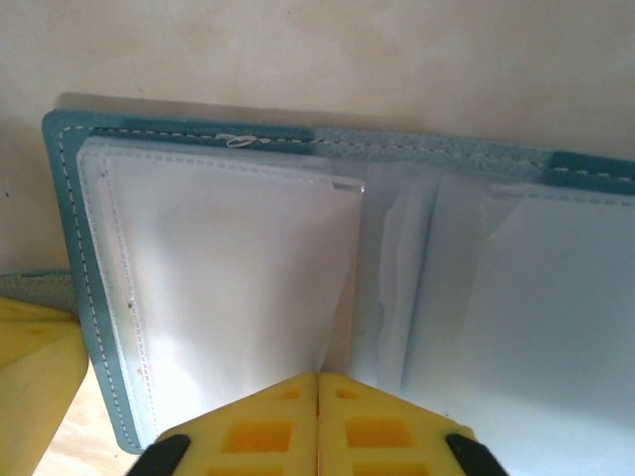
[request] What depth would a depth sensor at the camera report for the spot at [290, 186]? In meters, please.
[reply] 0.08 m
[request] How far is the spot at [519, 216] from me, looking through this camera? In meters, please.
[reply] 0.07 m
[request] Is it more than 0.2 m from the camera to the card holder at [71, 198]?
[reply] No
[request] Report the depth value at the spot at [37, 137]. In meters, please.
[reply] 0.09 m
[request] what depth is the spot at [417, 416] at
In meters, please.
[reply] 0.07 m
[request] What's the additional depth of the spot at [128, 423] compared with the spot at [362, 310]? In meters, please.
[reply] 0.03 m
